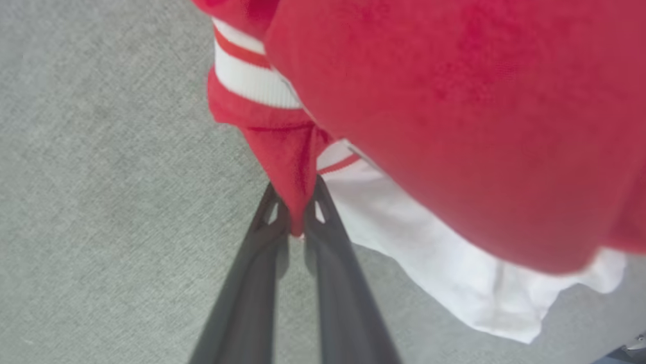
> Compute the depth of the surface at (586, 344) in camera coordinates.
167 millimeters
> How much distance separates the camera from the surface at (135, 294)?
152 millimeters
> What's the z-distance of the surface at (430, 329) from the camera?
157 millimeters
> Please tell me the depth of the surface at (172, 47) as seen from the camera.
111 millimeters
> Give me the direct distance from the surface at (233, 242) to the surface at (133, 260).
51 millimeters
